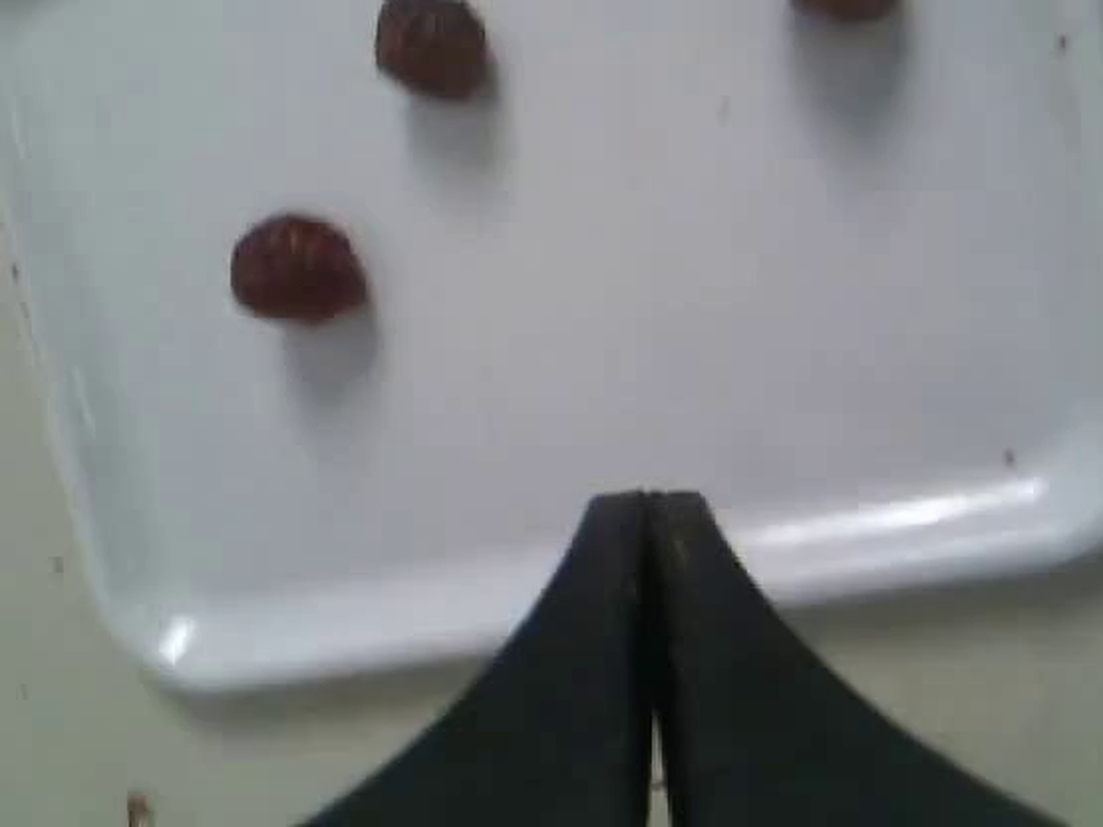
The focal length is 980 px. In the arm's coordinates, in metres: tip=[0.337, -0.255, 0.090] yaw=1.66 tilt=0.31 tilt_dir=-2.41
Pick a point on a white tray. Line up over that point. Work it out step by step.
White tray: at (784, 265)
Where the gripper would land: (729, 392)
Gap right in the picture ≈ 0.012 m
Gap up in the picture ≈ 0.029 m
Picture right, in the arm's axes = (cos(yaw), sin(yaw)) = (cos(1.66), sin(1.66)) = (-0.089, 0.996)
Picture up, in the arm's axes = (-sin(yaw), cos(yaw)) = (-0.996, -0.089)
Move = gap right × picture right + gap up × picture up = 0.012 × (-0.089, 0.996) + 0.029 × (-0.996, -0.089) = (-0.030, 0.009) m
New position = tip + move = (0.337, -0.255) + (-0.030, 0.009) = (0.307, -0.246) m
Distance to move = √((-0.030)² + 0.009²) = 0.031 m
Lined up before the move (within 0.02 m)? 0.031 ≥ 0.02, so no
